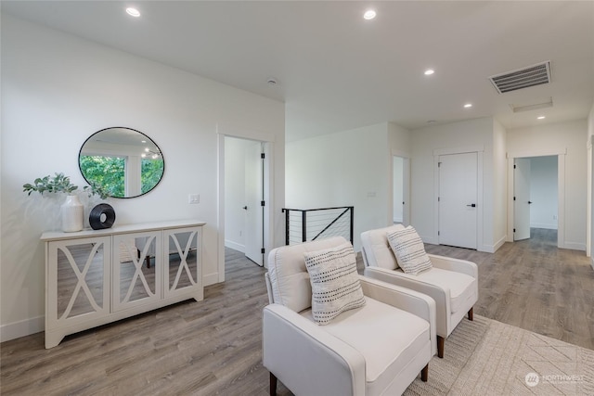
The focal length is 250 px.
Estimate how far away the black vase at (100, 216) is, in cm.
234.4
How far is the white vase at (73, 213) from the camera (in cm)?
220.9
